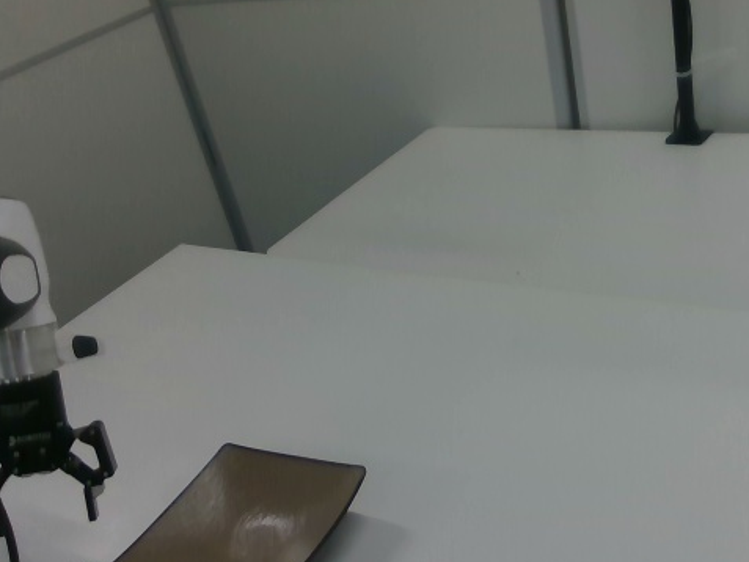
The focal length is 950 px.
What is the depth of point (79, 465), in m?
1.015
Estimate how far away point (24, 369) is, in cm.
95.8
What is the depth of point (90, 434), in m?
1.009
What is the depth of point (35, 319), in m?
0.966
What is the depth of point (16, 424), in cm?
96.7
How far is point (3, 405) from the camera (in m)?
0.963
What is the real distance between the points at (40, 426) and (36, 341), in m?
0.088
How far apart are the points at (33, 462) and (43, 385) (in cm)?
8.7
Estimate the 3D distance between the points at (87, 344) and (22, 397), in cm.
9.0
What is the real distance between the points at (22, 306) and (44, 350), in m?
0.077
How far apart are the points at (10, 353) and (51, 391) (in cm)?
5.8
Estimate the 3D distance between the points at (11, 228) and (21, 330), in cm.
10.2
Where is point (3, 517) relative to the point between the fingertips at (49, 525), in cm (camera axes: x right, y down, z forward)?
-4.5, -1.0, -0.8
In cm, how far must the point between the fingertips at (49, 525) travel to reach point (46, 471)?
6.0
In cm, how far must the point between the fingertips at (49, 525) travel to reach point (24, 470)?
6.8
